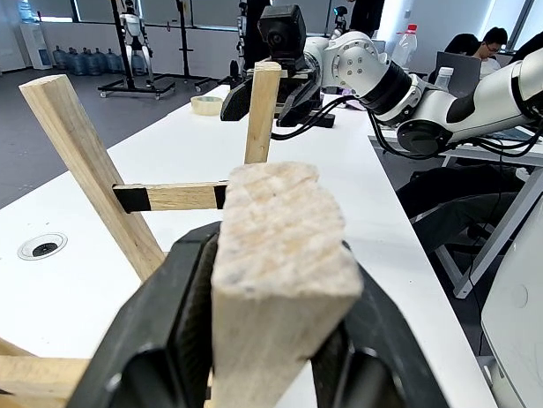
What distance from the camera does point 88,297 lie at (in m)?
0.312

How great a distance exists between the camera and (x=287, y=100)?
29.0cm

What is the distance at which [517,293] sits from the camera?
25.1 centimetres

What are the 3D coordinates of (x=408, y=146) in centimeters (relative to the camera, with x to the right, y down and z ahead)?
(20.2, -8.5, 40.0)

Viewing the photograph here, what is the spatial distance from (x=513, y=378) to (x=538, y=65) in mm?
309

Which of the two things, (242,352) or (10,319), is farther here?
(10,319)

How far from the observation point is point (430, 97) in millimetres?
374

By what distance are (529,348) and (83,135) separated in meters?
0.393

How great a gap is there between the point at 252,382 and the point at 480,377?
0.325 meters

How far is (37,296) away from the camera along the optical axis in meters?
0.306

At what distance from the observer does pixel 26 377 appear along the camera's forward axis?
0.131 meters

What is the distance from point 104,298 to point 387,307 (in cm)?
34.8

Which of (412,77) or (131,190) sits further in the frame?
(412,77)

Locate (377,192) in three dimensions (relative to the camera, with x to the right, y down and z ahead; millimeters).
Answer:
(240, -26, 607)

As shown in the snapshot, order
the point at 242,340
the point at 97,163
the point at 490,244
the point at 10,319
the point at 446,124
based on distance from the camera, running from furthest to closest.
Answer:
the point at 490,244 → the point at 446,124 → the point at 10,319 → the point at 97,163 → the point at 242,340

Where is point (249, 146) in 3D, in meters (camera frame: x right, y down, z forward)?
(-0.018, -0.047, 0.220)

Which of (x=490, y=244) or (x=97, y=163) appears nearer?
(x=97, y=163)

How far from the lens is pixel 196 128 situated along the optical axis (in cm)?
87.1

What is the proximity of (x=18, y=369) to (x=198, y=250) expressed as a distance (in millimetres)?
152

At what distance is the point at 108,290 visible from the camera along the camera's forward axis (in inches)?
12.67

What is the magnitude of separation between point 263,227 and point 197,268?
0.063 ft

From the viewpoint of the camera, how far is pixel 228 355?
65 millimetres

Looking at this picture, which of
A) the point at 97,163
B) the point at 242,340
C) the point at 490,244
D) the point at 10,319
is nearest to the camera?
the point at 242,340
